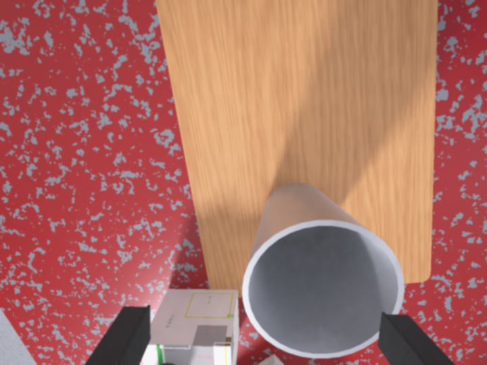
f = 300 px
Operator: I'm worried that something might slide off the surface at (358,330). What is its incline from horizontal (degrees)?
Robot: 84
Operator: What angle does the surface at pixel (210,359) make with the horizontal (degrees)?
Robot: 0
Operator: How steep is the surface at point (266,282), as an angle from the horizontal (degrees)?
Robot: 84
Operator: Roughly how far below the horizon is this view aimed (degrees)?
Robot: 74
